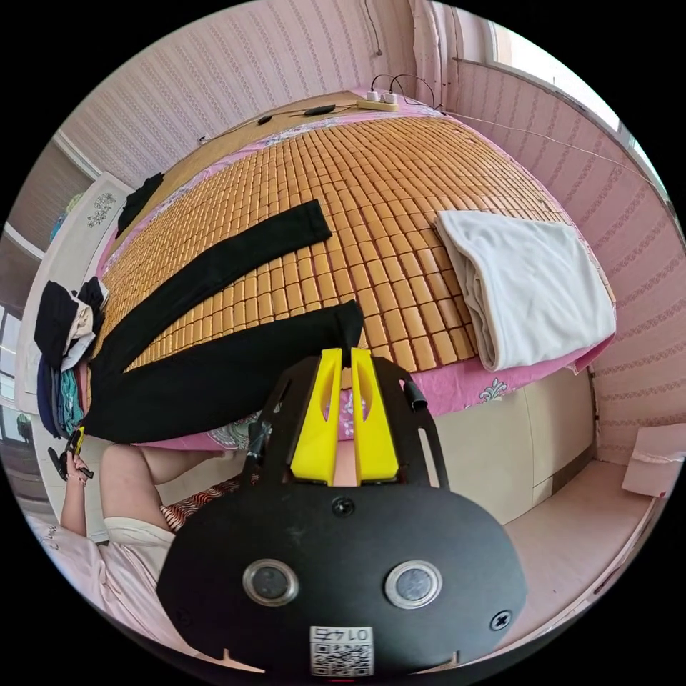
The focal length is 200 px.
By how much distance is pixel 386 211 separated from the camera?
0.293 meters

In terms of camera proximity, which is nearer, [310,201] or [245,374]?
[245,374]

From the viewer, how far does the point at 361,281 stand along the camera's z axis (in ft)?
0.886

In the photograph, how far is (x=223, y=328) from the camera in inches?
11.65

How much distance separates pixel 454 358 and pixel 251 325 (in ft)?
0.941

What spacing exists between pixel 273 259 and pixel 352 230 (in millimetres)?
143

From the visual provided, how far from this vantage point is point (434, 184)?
300 millimetres

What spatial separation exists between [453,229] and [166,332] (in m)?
0.570

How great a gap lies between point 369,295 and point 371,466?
0.233m

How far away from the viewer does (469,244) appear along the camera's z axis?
0.220 m

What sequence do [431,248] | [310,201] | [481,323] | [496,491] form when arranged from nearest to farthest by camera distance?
[481,323] < [431,248] < [310,201] < [496,491]

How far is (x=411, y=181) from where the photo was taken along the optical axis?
1.010ft

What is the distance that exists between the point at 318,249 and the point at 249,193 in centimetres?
33.4

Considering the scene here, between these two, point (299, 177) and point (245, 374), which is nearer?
point (245, 374)

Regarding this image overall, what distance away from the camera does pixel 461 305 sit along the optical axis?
23.6 centimetres

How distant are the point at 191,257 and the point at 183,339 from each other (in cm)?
22.3

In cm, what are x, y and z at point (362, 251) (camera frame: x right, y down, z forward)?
(2.7, -14.8, 28.2)

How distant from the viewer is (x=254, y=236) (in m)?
0.329

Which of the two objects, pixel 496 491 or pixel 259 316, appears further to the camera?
pixel 496 491

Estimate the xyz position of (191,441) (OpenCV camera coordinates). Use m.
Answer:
(-0.290, 0.174, 0.290)

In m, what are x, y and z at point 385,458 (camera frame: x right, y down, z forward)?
(0.014, 0.037, 0.062)

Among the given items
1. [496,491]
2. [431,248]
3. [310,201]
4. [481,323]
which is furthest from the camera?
[496,491]

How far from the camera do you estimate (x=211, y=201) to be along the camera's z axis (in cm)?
43.2
